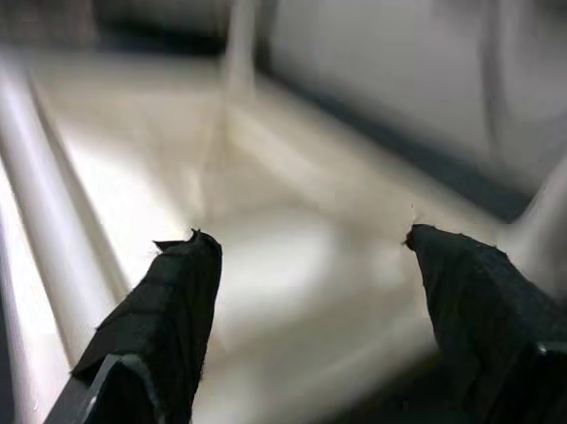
(1) So how far away from us is point (505,359) in this picture? A rough figure will do. Say it as you would aloud.
Solution: sixty-three millimetres
(2) which one is more distant point (35,296) or point (164,310)
Solution: point (35,296)
(3) Does point (214,209) appear closer to the camera than point (124,311) in this picture?
Solution: no
(4) Could you tell me how far apart point (552,328) and point (164,310) really are? A rough figure will do. Say it as you would aloud.
Solution: sixty-one millimetres
(5) i need the depth for point (199,374)
A rough figure will do. Say it as you would aloud.
Solution: eighty-seven millimetres
